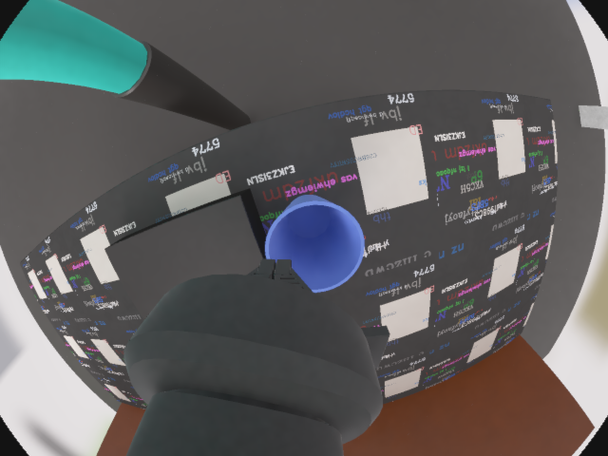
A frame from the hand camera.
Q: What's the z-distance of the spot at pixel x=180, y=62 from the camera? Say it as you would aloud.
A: twenty-eight inches
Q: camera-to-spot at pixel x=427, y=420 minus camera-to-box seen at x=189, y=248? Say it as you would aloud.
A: five inches
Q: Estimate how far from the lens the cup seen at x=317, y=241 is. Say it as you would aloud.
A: eleven inches
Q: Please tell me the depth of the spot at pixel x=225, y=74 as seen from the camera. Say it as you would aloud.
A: thirty inches
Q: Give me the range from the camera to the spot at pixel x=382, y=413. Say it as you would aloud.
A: seventeen inches
